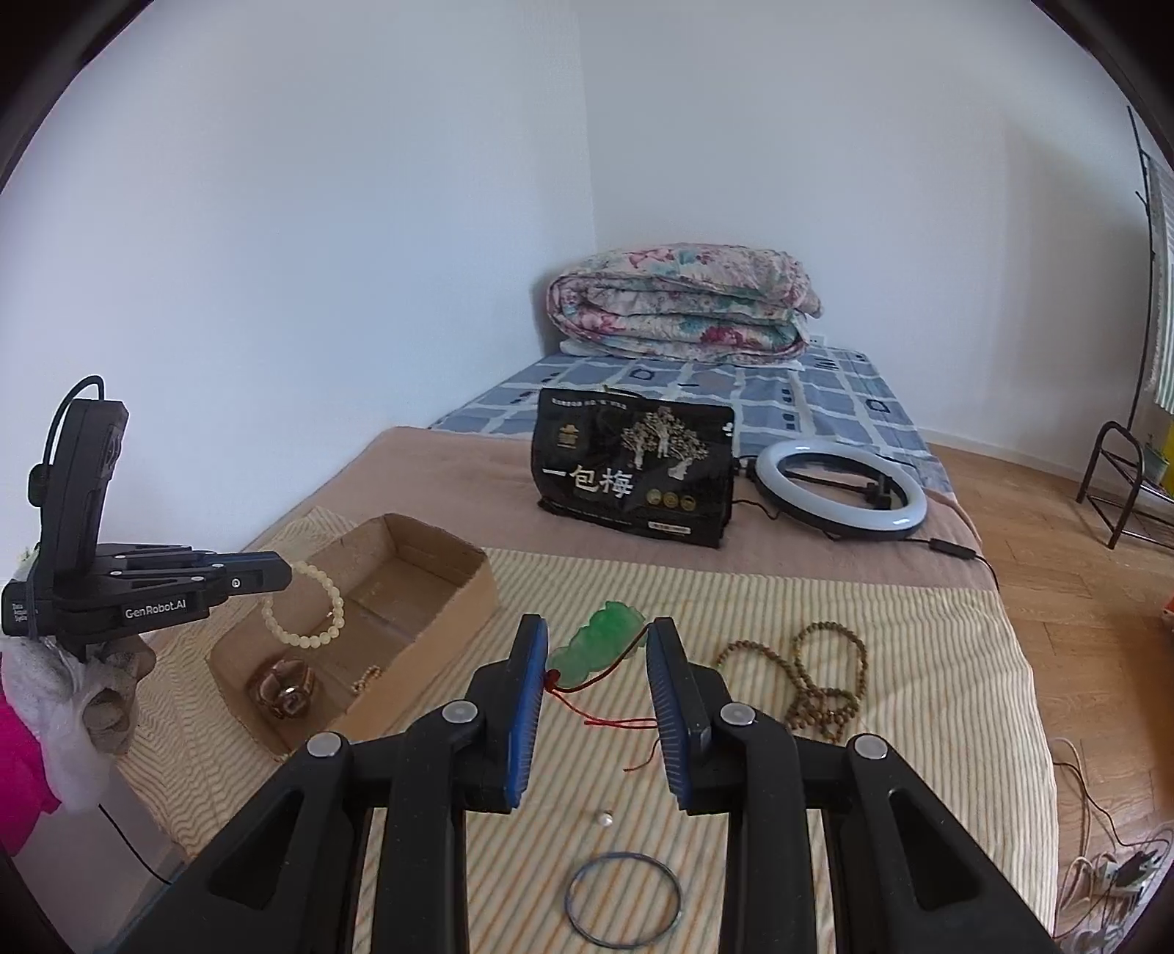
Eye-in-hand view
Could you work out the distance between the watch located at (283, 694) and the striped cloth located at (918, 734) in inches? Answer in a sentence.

The Euclidean distance from the watch located at (283, 694) to the striped cloth located at (918, 734) measures 20.4 inches.

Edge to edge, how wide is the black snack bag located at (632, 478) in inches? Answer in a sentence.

To fit around the black snack bag located at (632, 478), the fingers should spread 6.0 inches.

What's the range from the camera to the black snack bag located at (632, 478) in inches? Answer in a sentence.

Relative to the camera, the black snack bag located at (632, 478) sits at a depth of 19.6 inches.

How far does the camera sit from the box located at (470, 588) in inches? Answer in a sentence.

From where the picture was taken, the box located at (470, 588) is about 14.3 inches away.

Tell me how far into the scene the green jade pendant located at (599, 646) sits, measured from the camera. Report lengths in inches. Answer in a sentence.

Measured from the camera, the green jade pendant located at (599, 646) is 4.8 inches away.

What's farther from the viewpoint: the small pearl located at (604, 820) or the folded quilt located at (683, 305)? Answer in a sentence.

In terms of distance to the camera, between the small pearl located at (604, 820) and the folded quilt located at (683, 305) the larger belongs to the folded quilt.

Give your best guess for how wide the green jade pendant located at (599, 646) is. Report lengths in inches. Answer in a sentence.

In reality, the green jade pendant located at (599, 646) is 0.6 inches wide.

